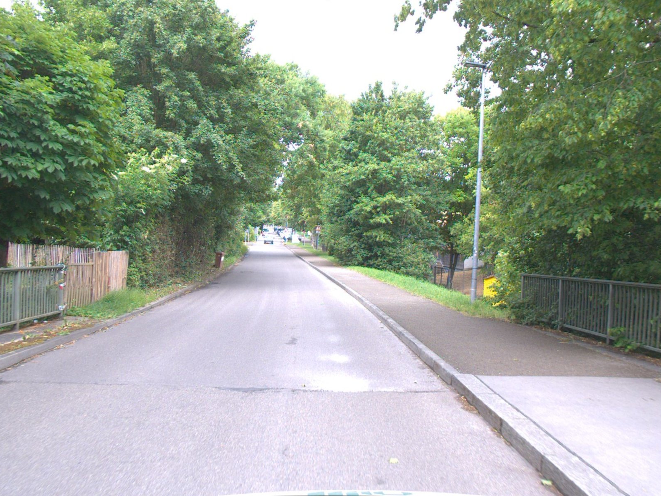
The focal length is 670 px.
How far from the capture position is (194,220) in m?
28.2

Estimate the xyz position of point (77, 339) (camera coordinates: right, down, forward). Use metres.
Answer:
(-4.15, 1.43, 10.91)

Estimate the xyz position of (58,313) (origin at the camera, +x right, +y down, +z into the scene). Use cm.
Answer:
(-520, 120, 1271)

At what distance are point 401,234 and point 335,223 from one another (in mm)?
5279

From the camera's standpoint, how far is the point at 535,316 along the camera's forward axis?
13.4 metres

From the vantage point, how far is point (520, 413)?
5.93 metres

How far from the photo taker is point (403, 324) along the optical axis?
12758mm

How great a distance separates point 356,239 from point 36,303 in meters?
34.4

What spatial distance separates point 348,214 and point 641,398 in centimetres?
3960

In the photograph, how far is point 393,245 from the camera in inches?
1777

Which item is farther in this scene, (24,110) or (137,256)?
(137,256)

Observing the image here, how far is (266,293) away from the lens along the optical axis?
23.4 m

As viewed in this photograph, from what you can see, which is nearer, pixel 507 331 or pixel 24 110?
pixel 24 110

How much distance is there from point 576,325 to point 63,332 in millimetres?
9060

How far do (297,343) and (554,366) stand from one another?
13.8 ft

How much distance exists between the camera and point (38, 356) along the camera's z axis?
9.22 meters

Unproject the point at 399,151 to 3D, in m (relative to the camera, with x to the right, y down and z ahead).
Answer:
(5.15, -6.82, 49.48)

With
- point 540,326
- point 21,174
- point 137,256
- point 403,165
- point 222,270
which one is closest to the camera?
point 21,174

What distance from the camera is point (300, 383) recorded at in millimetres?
7783

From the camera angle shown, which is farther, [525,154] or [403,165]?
[403,165]

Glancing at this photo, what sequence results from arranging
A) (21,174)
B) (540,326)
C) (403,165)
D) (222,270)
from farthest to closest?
(403,165) → (222,270) → (540,326) → (21,174)

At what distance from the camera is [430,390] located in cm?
751

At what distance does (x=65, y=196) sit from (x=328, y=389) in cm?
752
